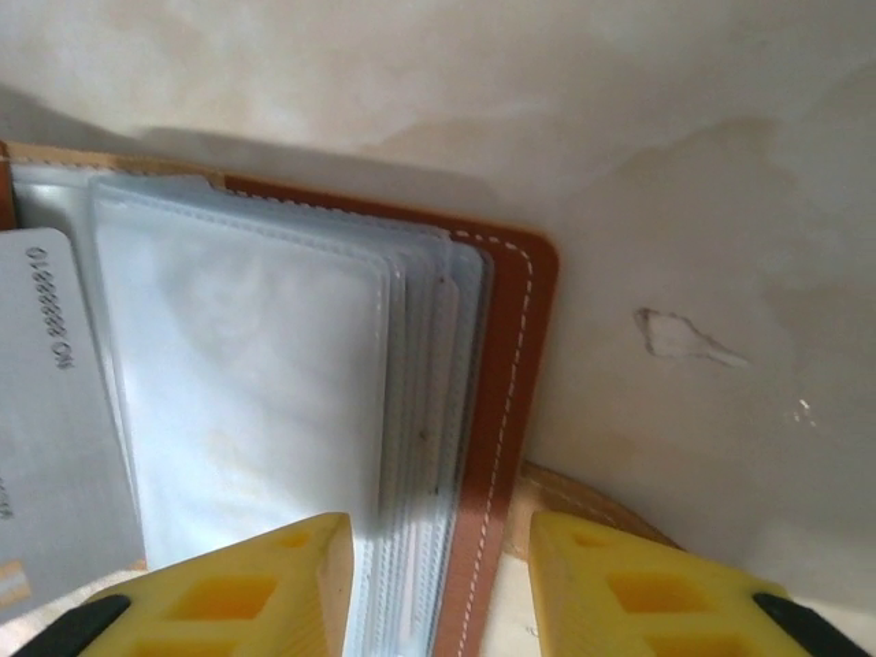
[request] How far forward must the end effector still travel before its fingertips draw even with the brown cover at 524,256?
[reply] 0.7 cm
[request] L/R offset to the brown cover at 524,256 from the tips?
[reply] right 1.2 cm
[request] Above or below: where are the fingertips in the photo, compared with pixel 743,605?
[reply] above
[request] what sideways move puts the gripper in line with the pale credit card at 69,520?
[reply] left 8.2 cm
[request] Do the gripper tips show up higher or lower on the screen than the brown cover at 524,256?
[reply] lower
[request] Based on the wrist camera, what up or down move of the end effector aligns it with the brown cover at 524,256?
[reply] up 4.8 cm
